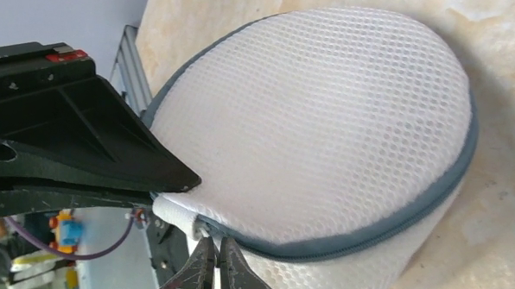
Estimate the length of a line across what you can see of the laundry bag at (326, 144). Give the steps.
Real span ≈ 15.8 cm
Endpoints: (196, 55), (438, 221)
Apparent span = sqrt((438 - 196)^2 + (221 - 55)^2) = 293 px
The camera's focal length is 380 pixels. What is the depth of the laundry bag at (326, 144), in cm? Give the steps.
Depth = focal length * real span / apparent span = 380 * 15.8 / 293 = 20.5 cm
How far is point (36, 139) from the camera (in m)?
0.166
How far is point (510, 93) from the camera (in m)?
0.168
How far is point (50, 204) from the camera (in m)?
0.170
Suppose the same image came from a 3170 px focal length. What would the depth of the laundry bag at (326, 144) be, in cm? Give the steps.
Depth = focal length * real span / apparent span = 3170 * 15.8 / 293 = 170.9 cm
